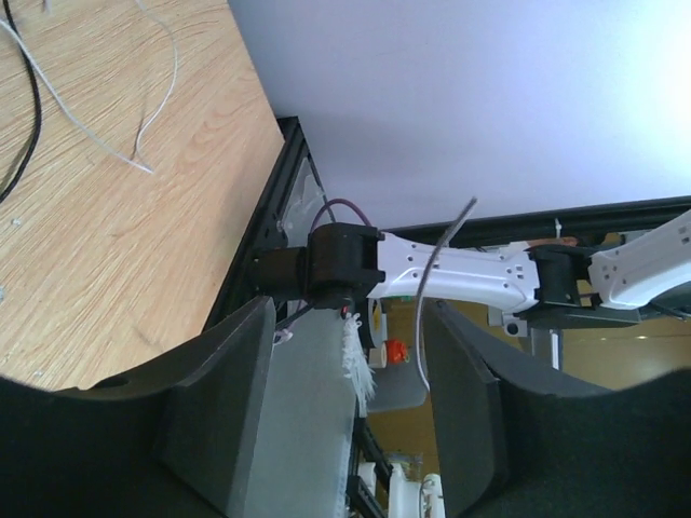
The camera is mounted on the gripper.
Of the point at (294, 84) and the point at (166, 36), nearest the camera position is the point at (166, 36).
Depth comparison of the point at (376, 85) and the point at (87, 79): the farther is the point at (376, 85).
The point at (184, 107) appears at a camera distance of 41.2 cm.
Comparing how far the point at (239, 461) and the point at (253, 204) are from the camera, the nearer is the point at (239, 461).
